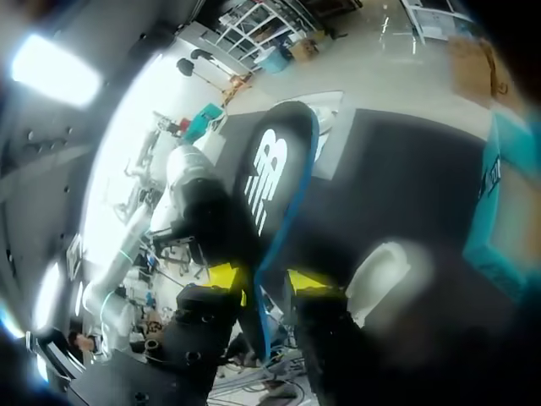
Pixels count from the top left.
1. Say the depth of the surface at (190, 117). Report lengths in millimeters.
Around 3742mm
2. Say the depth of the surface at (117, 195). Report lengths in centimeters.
Around 298.2cm
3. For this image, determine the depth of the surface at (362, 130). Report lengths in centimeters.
Around 47.0cm
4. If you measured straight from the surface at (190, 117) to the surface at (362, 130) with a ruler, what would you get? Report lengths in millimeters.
Around 4341mm
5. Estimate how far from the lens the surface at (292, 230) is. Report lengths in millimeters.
Around 549mm
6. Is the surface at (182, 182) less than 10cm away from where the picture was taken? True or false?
False
